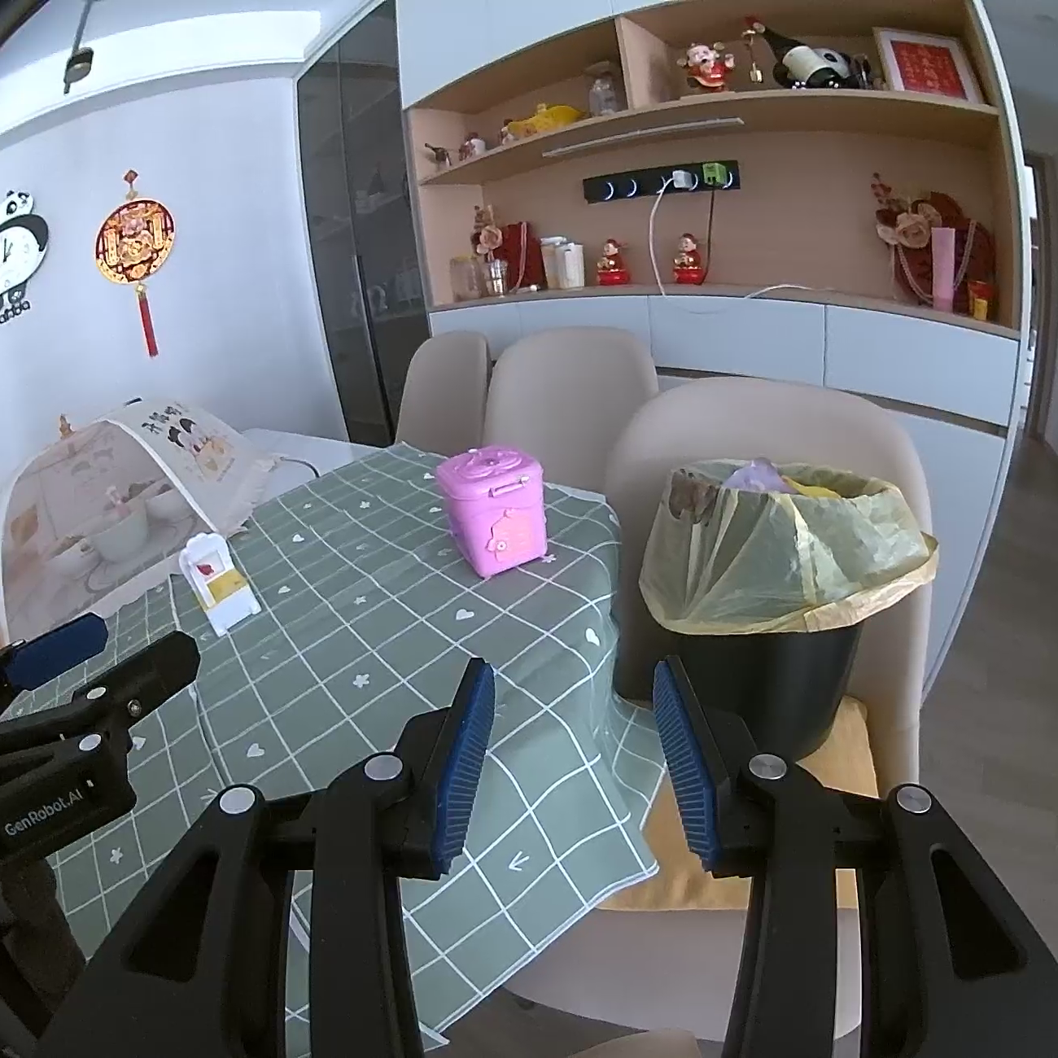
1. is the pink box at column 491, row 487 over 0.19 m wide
No.
